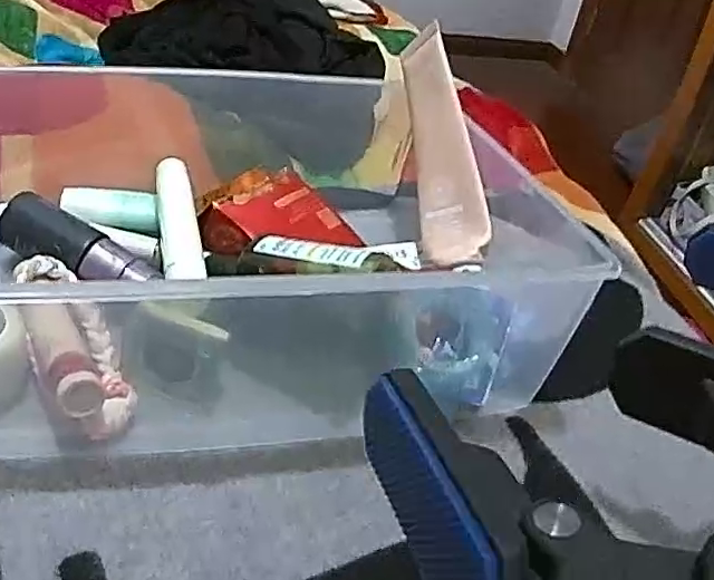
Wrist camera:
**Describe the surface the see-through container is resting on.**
It rests on a soft-looking grey fabric surface with black patches.

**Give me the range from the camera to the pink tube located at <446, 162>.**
Roughly 0.310 m

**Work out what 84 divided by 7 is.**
12

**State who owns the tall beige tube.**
The photo can't show its owner.

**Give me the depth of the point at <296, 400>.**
Roughly 0.216 m

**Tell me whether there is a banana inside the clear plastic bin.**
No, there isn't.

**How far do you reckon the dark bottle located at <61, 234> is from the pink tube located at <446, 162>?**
Roughly 0.172 m

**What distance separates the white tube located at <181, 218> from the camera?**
Roughly 0.265 m

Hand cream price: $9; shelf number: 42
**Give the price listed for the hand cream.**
$9

